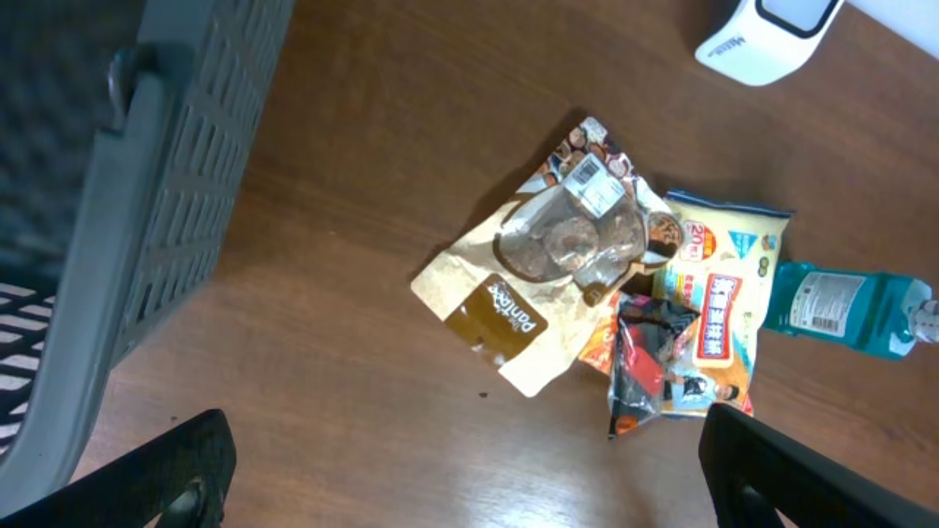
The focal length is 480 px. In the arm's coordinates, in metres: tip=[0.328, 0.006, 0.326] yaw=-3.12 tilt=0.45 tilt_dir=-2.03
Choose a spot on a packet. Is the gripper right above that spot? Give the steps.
Packet: pixel (715, 279)
Going straight down, the gripper lands at: (387, 280)
Error right in the picture ≈ 0.310 m
Error up in the picture ≈ 0.001 m
Picture right, in the arm's axes = (cos(yaw), sin(yaw)) = (cos(-3.12), sin(-3.12)) = (-1.000, -0.022)
Picture up, in the arm's axes = (-sin(yaw), cos(yaw)) = (0.022, -1.000)
Move = error right * picture right + error up * picture up = 0.310 * (-1.000, -0.022) + 0.001 * (0.022, -1.000) = (-0.310, -0.008) m
New position = tip + move = (0.328, 0.006) + (-0.310, -0.008) = (0.018, -0.002) m
Length of the move = sqrt((-0.310)^2 + (-0.008)^2) = 0.310 m
Lined up (within 0.02 m)? 0.310 >= 0.02, so no
